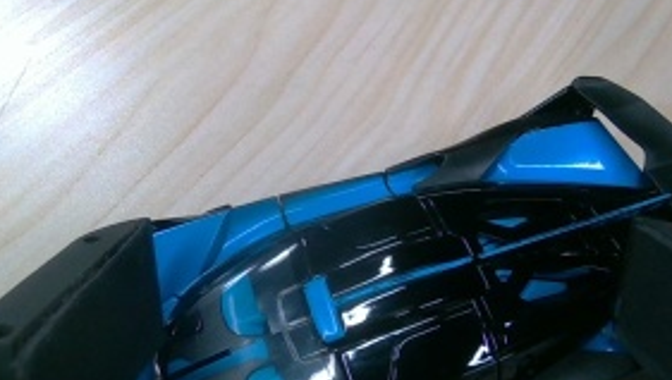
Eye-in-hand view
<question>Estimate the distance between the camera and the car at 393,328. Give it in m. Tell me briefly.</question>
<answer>It's about 0.09 meters away.</answer>
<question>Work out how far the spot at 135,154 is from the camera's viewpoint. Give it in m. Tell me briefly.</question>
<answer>The spot at 135,154 sits about 0.15 meters away.</answer>
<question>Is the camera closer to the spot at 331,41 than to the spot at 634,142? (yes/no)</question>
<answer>No.</answer>
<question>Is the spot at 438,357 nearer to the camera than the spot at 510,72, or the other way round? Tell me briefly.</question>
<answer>The spot at 438,357 is the nearer one.</answer>
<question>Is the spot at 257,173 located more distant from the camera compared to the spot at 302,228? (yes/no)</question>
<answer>Yes.</answer>
